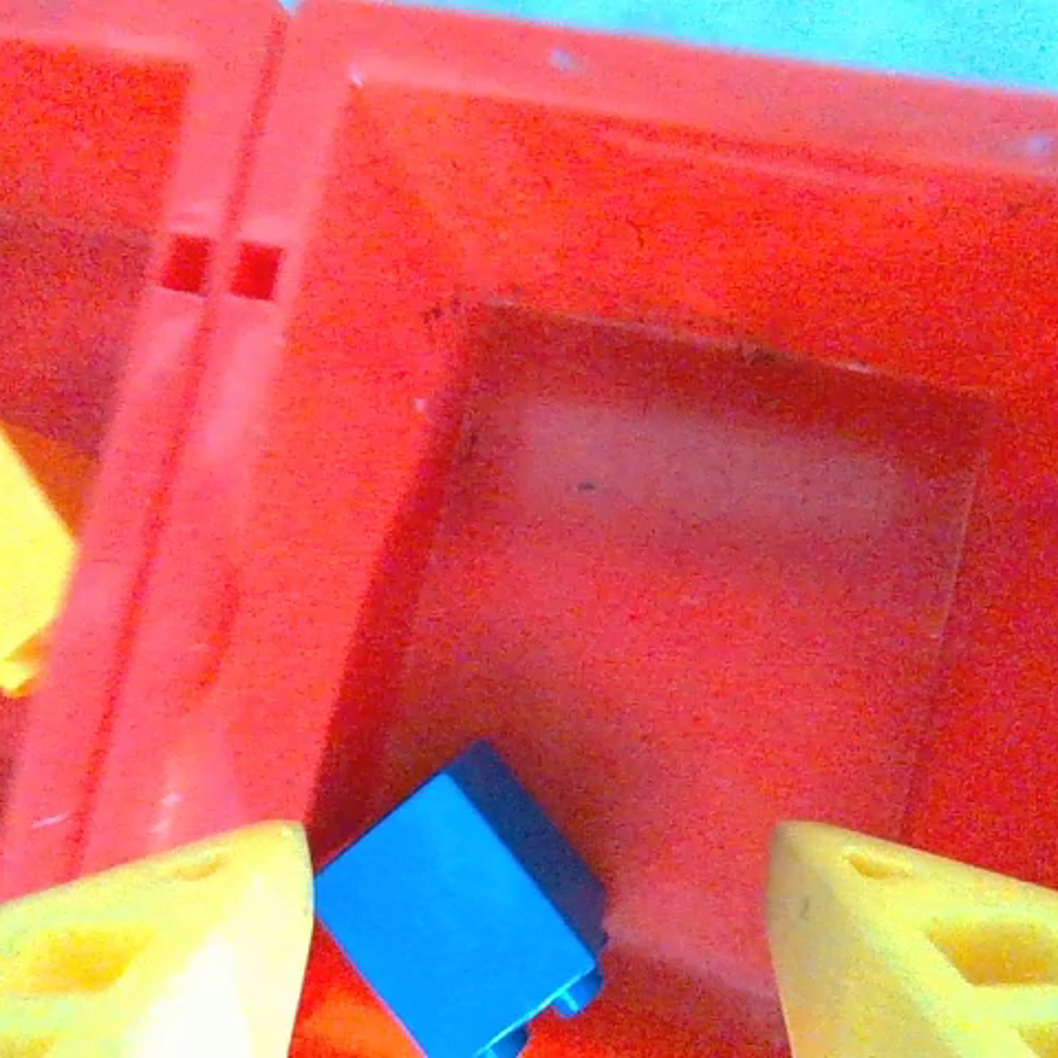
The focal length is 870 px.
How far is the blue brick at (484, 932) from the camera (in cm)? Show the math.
Real span ≈ 3.8 cm
Edges: (389, 814), (545, 1008)
Span in the image = sqrt((545 - 389)^2 + (1008 - 814)^2) = 249 px
Depth = focal length * real span / span in the image = 870 * 3.8 / 249 = 13.3 cm
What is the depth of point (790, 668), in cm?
16.0
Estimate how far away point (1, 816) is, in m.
0.185
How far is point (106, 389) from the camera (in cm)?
18.6
